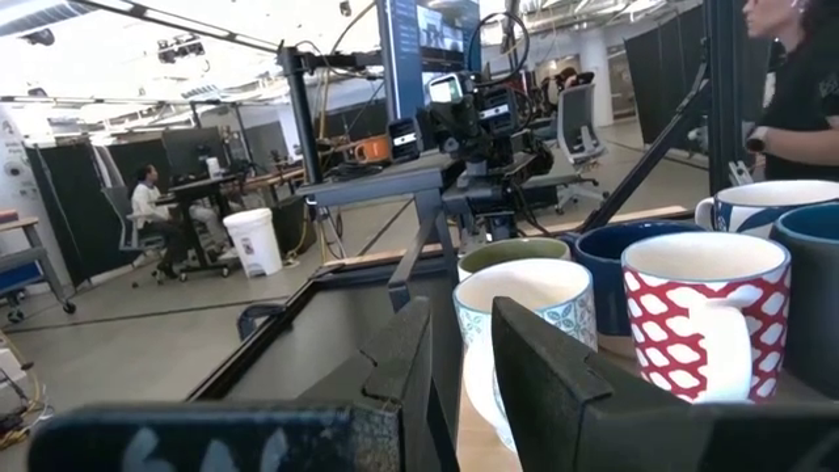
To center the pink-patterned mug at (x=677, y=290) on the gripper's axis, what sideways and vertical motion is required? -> Right: 12.5 cm and down: 4.7 cm
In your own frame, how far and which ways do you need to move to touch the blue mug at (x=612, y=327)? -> Right: 14.1 cm, down: 12.6 cm and forward: 19.9 cm
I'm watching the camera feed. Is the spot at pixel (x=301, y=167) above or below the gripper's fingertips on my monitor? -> Above
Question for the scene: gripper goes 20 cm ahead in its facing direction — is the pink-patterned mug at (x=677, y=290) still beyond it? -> No
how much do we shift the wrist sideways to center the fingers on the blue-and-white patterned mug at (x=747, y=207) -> Right: 23.3 cm
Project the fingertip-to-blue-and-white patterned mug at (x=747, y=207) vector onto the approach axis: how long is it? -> 20.9 cm
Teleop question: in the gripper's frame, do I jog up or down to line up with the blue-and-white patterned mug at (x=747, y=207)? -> Down
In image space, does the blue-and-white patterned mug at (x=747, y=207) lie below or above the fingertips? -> Above
